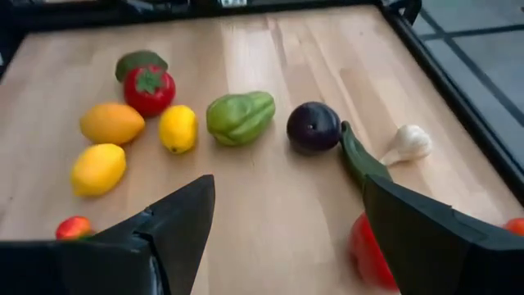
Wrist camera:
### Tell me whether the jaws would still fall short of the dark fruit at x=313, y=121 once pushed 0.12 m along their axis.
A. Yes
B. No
A

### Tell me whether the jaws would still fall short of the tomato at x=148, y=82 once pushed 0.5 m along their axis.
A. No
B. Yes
A

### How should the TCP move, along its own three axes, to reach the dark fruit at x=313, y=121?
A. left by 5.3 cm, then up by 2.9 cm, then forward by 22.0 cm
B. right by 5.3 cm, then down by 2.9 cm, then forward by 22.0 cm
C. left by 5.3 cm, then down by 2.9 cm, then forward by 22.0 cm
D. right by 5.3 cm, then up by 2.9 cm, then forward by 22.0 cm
B

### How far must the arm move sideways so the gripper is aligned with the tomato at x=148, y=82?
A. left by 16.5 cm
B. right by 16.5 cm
A

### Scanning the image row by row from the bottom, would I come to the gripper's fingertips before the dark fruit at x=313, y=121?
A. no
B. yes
B

